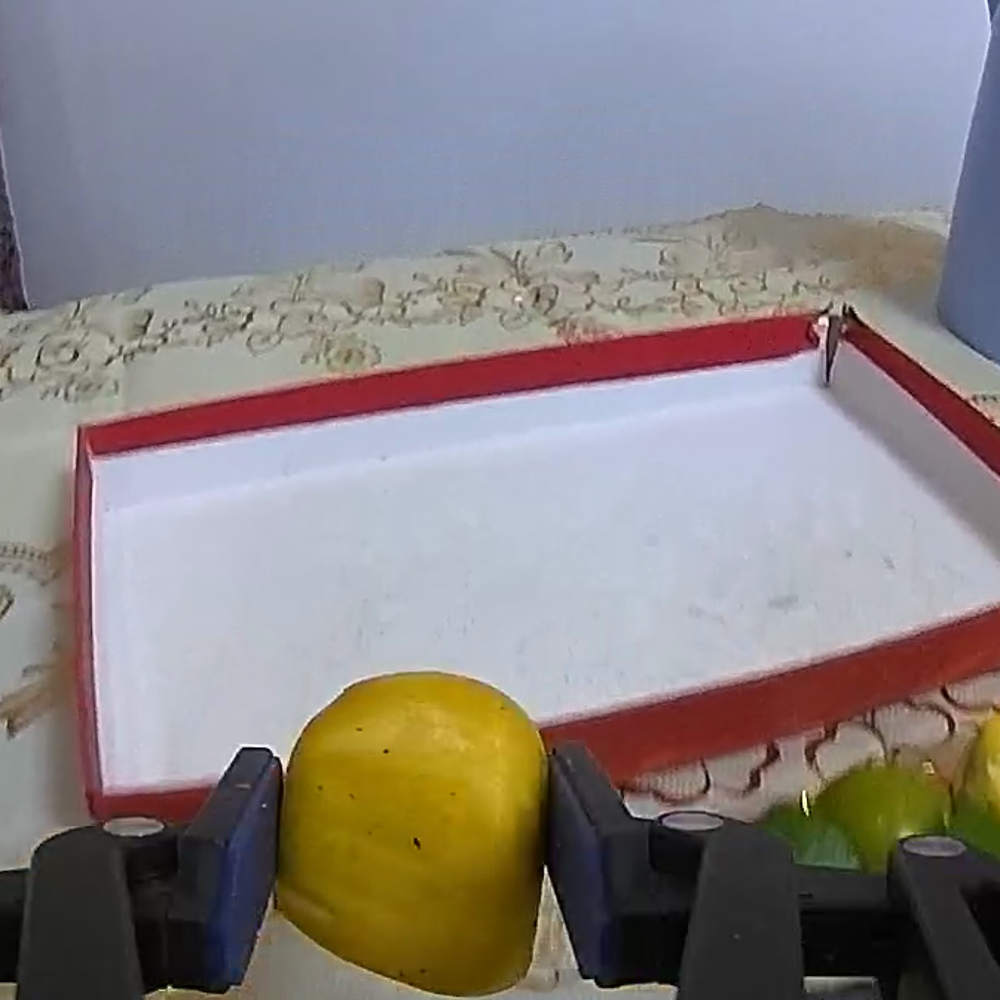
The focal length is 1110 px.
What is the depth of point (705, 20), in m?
1.05
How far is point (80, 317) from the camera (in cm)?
56.2
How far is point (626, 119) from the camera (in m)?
1.12
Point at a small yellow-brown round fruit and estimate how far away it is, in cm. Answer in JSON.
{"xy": [416, 782], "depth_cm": 13.4}
